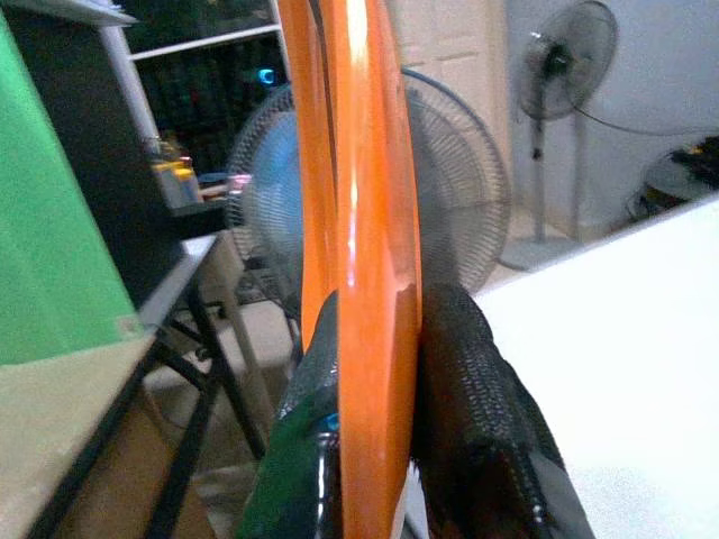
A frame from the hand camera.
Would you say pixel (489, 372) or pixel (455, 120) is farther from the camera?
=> pixel (455, 120)
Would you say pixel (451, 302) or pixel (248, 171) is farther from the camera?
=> pixel (248, 171)
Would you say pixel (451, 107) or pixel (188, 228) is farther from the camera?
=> pixel (188, 228)
